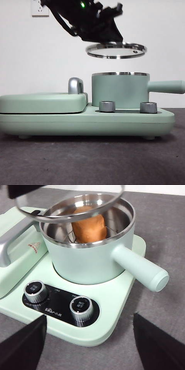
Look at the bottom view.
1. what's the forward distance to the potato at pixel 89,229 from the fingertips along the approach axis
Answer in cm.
20.1 centimeters
